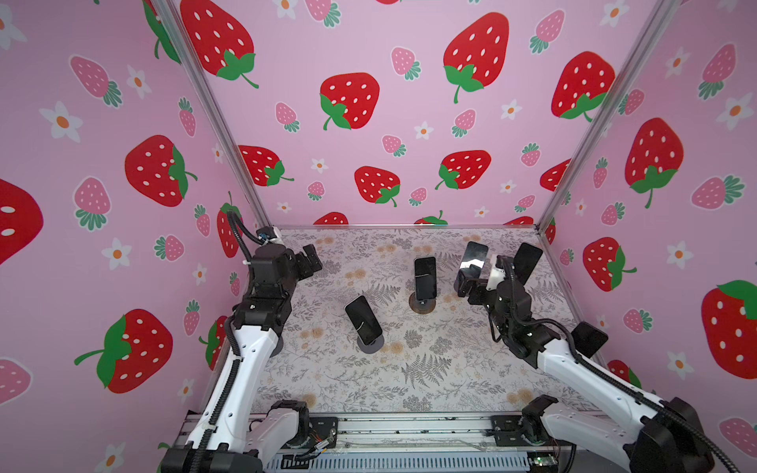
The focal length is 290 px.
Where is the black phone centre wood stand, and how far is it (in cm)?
(425, 269), 90.9 cm
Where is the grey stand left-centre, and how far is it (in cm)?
(371, 348), 89.9 cm
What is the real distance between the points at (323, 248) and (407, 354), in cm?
53.4
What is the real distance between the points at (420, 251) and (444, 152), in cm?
38.0
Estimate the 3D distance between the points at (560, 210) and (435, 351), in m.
0.78
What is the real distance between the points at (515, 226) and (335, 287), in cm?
81.2
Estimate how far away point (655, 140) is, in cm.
73.0
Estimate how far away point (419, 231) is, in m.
1.22
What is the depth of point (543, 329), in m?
0.60
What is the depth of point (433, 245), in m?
1.18
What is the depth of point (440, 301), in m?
1.01
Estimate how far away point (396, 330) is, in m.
0.94
